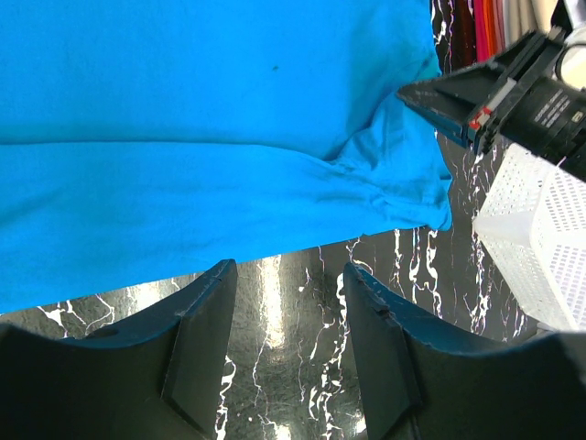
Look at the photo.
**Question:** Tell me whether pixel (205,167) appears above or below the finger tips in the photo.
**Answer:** above

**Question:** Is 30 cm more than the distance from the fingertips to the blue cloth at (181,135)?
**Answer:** yes

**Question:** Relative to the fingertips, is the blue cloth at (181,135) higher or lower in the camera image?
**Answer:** higher

